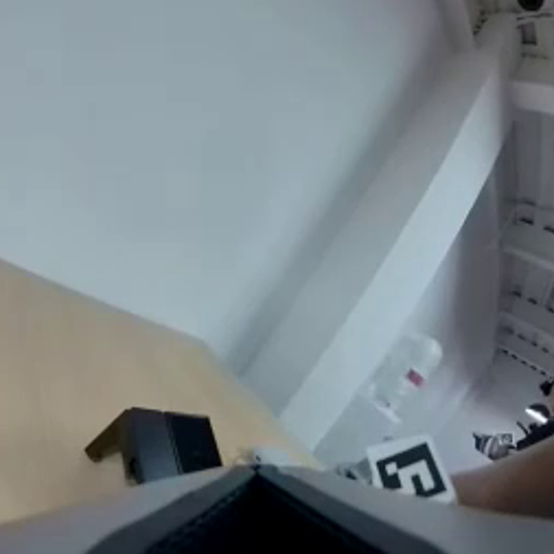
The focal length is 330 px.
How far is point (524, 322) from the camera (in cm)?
382.1
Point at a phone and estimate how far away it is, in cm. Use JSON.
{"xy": [158, 441], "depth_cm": 30.5}
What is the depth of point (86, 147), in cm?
66.1
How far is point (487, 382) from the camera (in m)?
4.969
